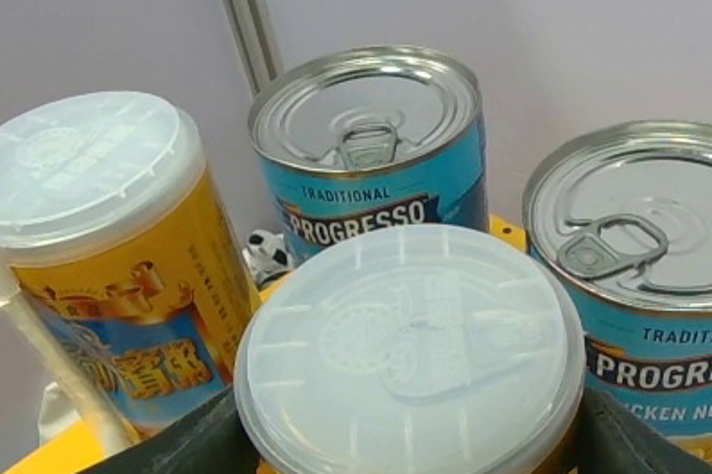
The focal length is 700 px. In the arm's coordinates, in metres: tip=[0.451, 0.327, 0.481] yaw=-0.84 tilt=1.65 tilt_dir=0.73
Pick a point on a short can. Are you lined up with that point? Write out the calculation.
Short can: pixel (684, 236)
Where the gripper would land if it went straight down: (420, 405)
Offset right in the picture ≈ 0.071 m
Offset up in the picture ≈ 0.061 m
Picture right, in the arm's axes = (cos(yaw), sin(yaw)) = (cos(-0.84), sin(-0.84)) = (0.667, -0.745)
Picture up, in the arm's axes = (-sin(yaw), cos(yaw)) = (0.745, 0.667)
Move = offset right · picture right + offset up · picture up = 0.071 · (0.667, -0.745) + 0.061 · (0.745, 0.667) = (0.093, -0.012) m
New position = tip + move = (0.451, 0.327) + (0.093, -0.012) = (0.544, 0.315) m
Distance to move = √(0.093² + (-0.012)²) = 0.094 m
Lined up (within 0.02 m)? 0.094 ≥ 0.02, so no
